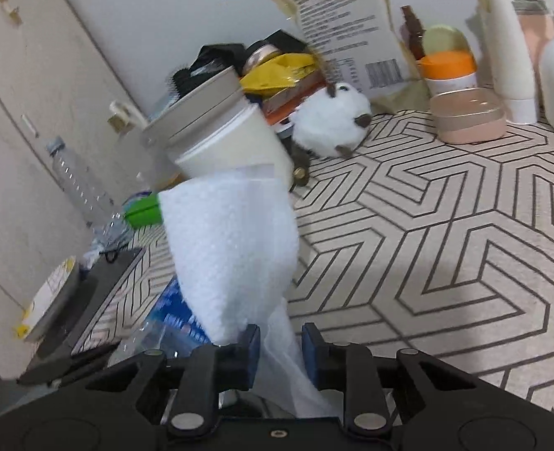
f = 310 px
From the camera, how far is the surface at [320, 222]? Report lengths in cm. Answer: ~24.6 cm
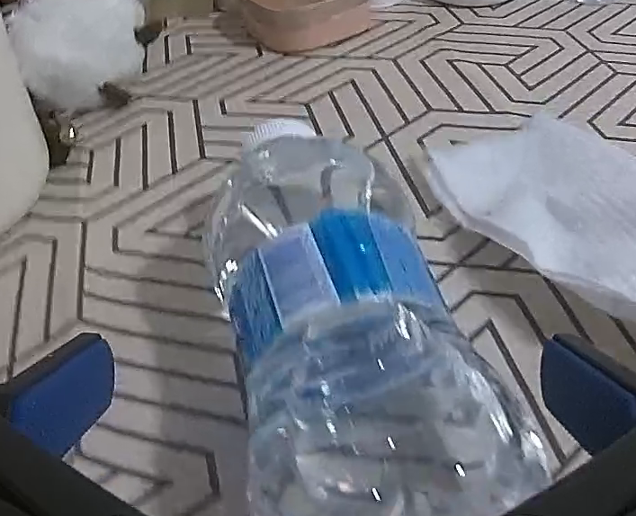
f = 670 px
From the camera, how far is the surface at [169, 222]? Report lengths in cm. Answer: ~27.7 cm
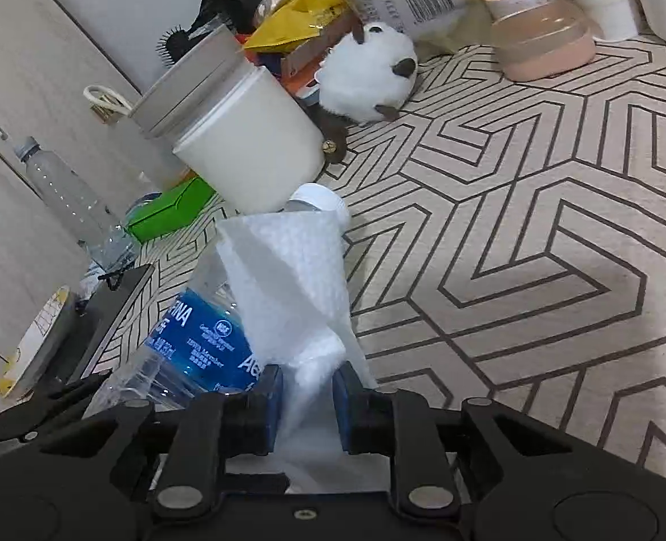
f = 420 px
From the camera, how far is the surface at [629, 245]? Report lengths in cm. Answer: ~12.9 cm
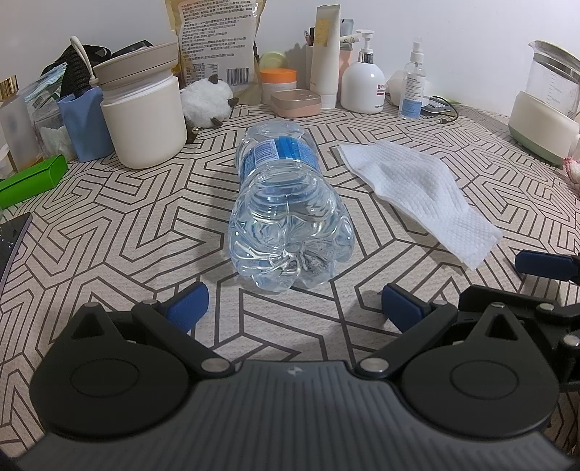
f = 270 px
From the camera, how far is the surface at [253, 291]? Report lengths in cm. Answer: ~15.8 cm
